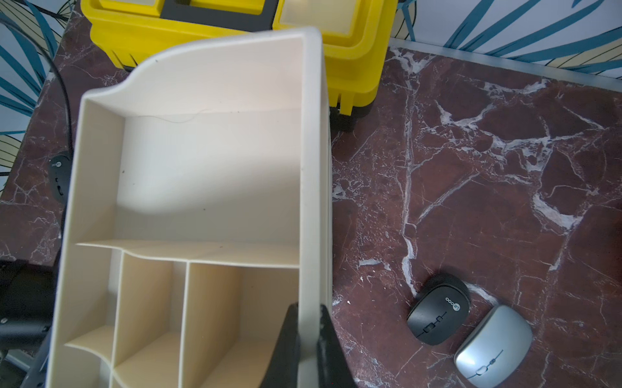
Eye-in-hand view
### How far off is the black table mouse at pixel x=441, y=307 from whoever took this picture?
Roughly 12.0 in

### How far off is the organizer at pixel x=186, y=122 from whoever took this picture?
Roughly 6.3 in

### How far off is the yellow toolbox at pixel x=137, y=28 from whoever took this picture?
Roughly 9.5 in

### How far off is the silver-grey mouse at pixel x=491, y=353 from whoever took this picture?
Roughly 11.7 in

